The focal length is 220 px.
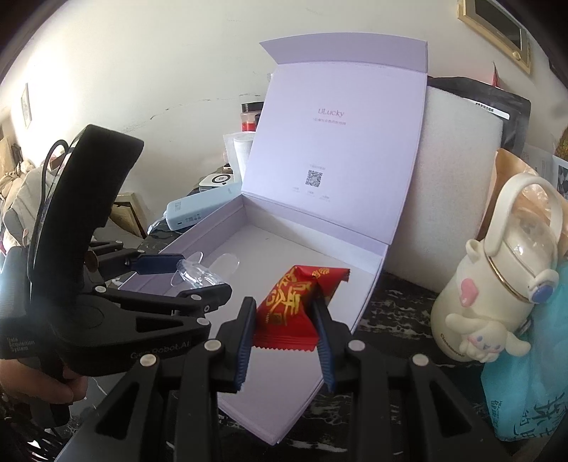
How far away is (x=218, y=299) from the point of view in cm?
15.5

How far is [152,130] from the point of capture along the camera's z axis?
0.52 metres

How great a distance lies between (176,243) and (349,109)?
0.890 feet

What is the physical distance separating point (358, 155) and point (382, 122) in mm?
52

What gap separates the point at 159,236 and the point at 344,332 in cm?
37.0

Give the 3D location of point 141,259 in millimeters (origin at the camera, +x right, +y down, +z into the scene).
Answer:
(-119, 12, 157)

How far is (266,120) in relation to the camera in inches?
11.08

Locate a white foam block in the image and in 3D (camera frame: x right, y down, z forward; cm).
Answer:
[458,184], at (19.5, -6.8, 17.7)

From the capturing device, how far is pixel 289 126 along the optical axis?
264 millimetres

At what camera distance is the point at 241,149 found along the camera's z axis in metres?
0.32

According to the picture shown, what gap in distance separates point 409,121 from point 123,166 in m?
0.26

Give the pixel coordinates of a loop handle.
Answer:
(510, 205)

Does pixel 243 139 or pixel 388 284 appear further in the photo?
pixel 243 139

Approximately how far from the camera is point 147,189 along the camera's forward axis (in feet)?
2.27

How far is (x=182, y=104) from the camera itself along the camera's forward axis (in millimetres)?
453

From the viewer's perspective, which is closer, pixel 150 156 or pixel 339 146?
pixel 339 146

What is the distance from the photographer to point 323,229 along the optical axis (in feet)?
0.88

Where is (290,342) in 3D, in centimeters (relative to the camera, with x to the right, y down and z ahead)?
(0.4, 4.6, 9.7)

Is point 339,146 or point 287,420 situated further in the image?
point 339,146
